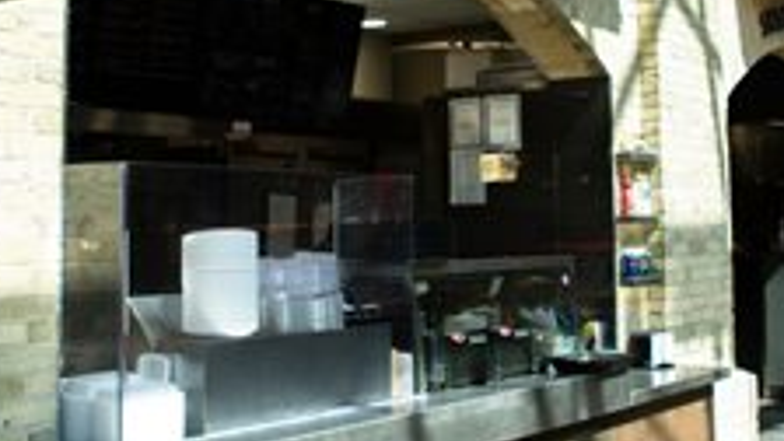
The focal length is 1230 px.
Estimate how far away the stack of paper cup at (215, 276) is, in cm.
423.0
